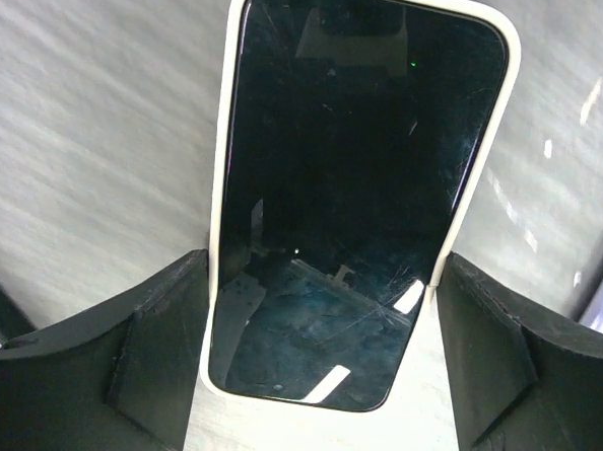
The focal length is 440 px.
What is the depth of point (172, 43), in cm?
12.2
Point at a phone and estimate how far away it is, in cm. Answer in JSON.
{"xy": [372, 63], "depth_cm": 11.5}
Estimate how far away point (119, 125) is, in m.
0.13
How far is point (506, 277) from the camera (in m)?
0.16
